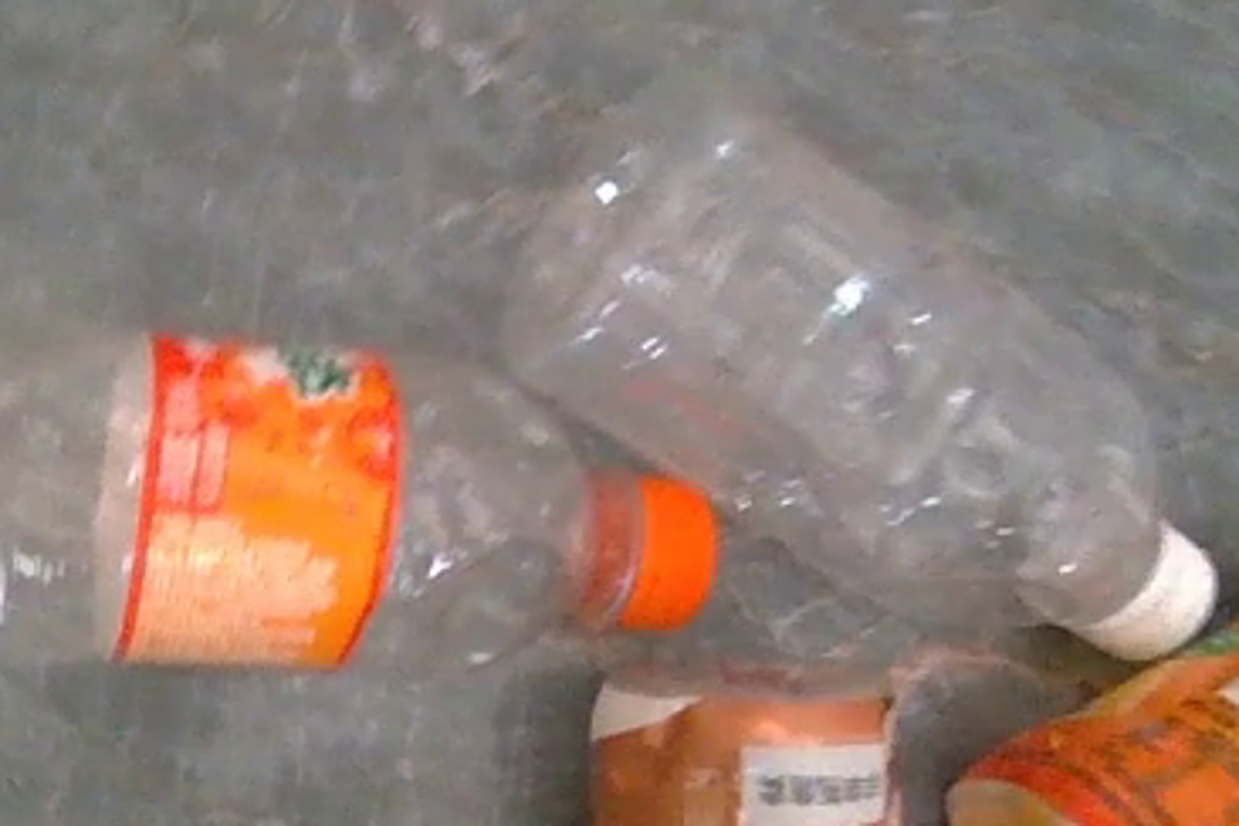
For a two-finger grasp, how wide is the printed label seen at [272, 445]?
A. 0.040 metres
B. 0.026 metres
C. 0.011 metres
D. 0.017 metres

A. 0.040 metres

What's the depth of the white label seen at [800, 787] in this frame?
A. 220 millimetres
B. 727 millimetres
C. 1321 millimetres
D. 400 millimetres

A. 220 millimetres

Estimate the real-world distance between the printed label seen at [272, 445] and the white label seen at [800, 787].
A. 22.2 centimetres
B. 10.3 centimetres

B. 10.3 centimetres

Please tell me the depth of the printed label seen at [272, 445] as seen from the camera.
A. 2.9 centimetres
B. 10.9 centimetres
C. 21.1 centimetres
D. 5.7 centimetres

C. 21.1 centimetres

